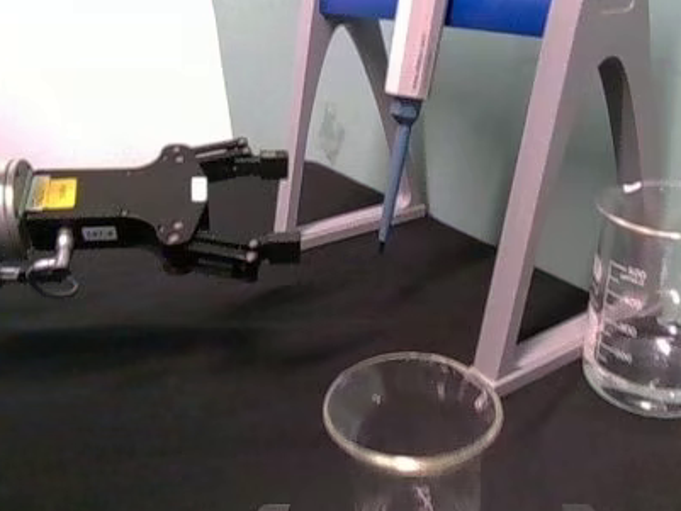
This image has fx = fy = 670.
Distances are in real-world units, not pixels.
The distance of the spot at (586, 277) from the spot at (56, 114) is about 826 millimeters.
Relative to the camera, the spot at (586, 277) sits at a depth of 524 millimeters.
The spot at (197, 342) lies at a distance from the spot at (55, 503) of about 162 millimeters.
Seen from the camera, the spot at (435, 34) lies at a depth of 425 millimeters.
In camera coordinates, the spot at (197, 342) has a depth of 490 millimeters.
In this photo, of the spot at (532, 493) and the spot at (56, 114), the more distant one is the spot at (56, 114).
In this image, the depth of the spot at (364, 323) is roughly 497 millimeters.
